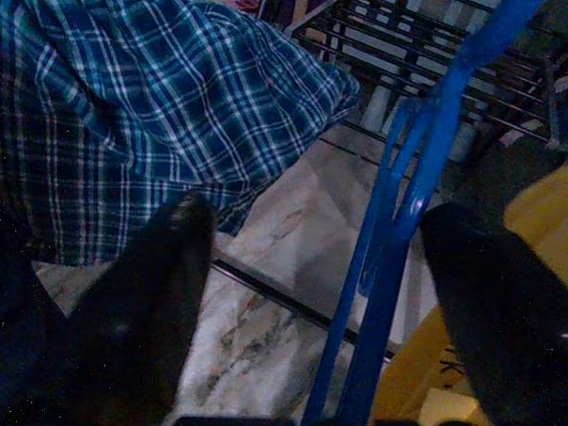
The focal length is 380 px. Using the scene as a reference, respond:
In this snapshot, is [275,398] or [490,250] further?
[275,398]

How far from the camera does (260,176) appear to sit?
22.7cm

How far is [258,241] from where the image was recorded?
916 millimetres

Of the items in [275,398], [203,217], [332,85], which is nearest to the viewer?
[203,217]

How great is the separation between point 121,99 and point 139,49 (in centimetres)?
2.6

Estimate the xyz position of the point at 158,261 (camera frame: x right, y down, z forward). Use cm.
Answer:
(-2.3, 0.9, 6.9)

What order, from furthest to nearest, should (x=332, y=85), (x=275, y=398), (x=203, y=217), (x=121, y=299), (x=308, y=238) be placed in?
(x=308, y=238) → (x=275, y=398) → (x=332, y=85) → (x=203, y=217) → (x=121, y=299)

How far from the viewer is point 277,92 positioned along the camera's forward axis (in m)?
0.221

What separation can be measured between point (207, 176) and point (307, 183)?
858mm

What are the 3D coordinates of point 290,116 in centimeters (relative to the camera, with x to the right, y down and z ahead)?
(0.4, -5.7, 22.6)

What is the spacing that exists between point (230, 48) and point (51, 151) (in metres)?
0.108

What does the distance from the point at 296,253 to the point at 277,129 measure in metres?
0.704

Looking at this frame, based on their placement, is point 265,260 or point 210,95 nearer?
point 210,95

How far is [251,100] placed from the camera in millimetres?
212

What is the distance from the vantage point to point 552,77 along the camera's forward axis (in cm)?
72.7

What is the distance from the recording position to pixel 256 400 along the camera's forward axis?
0.694 metres

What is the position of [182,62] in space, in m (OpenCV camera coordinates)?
(-0.051, -0.076, 0.192)

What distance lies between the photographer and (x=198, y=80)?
19.7cm

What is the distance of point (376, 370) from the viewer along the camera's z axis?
0.280 ft

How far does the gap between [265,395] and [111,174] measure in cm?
60.4

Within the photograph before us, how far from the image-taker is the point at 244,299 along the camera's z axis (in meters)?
0.814

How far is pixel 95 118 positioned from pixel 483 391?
0.642 feet

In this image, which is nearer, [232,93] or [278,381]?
[232,93]
